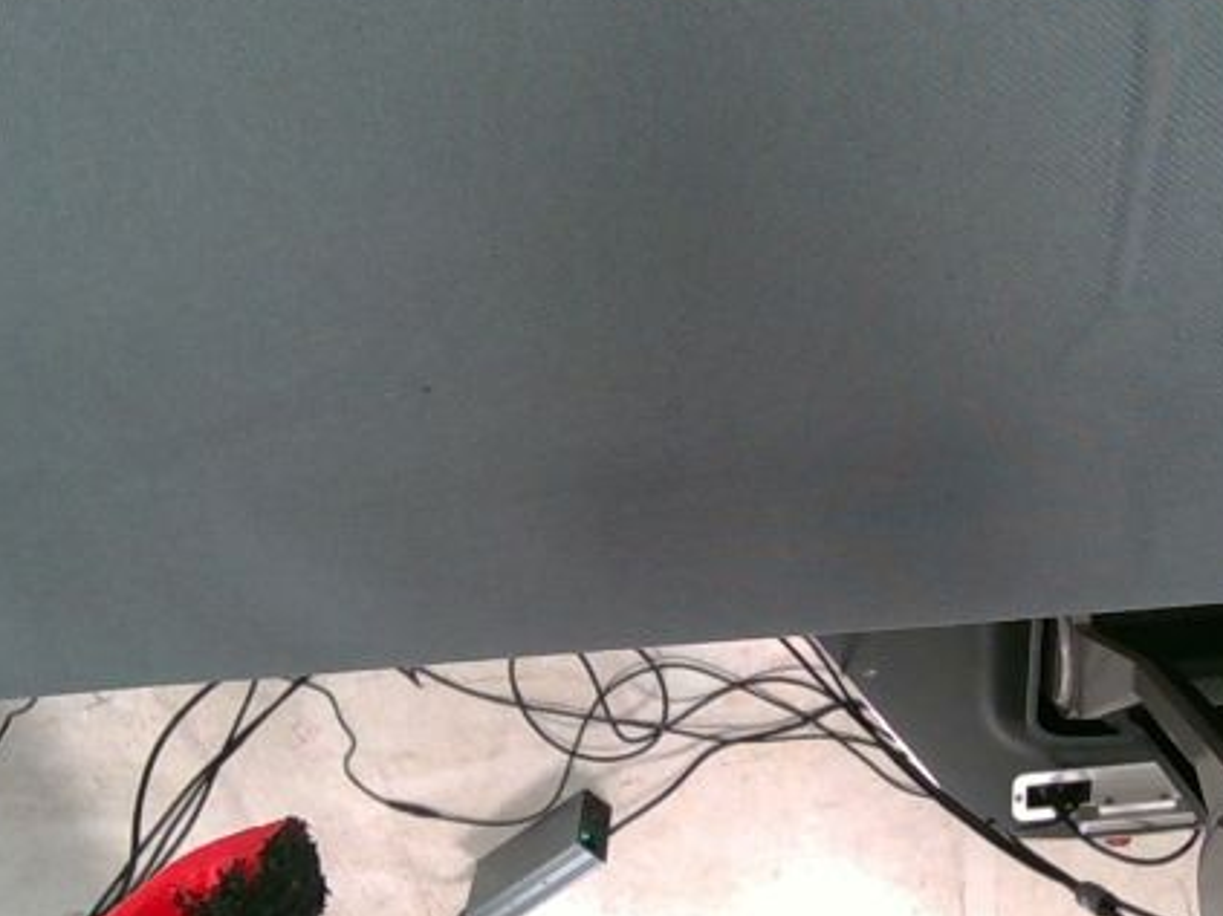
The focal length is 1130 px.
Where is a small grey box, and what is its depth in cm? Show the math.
Location: (539, 862)
Endpoints: (467, 910), (609, 815)
Apparent span = √((609 - 467)² + (910 - 815)²) = 171 px
Physical span ≈ 22.9 cm
Distance from the camera = focal length · physical span / apparent span = 1130 · 22.9 / 171 = 151.3 cm
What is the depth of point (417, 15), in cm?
17.2
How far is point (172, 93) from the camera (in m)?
0.18
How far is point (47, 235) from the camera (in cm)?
18.8
